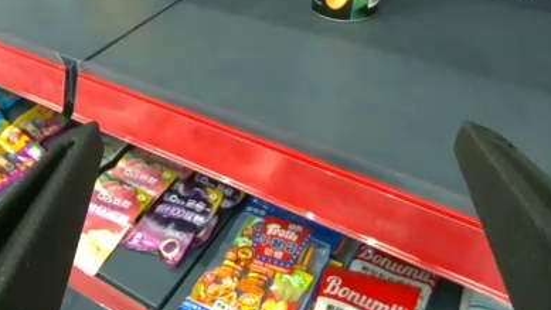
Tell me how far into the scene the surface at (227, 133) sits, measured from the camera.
31.9 centimetres

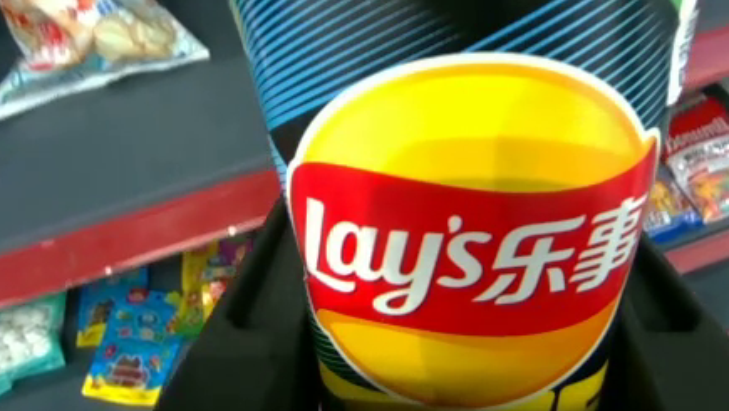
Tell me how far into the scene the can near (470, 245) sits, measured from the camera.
5.2 centimetres

